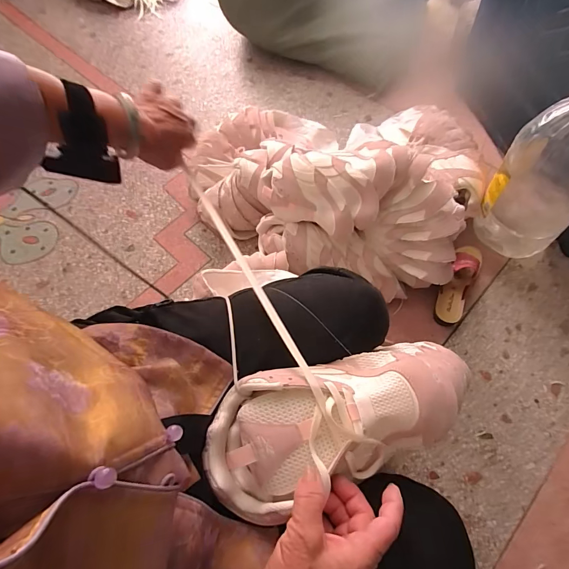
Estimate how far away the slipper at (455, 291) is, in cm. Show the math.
Edge pixels: (472, 246), (442, 326)
Real size parallel to the image plane ≈ 20.7 cm
Apparent size = √((472 − 442)² + (326 − 246)²) = 85 px
Focal length ≈ 350 px
Distance = focal length × real size ÷ apparent size = 350 × 20.7 ÷ 85 = 85.2 cm
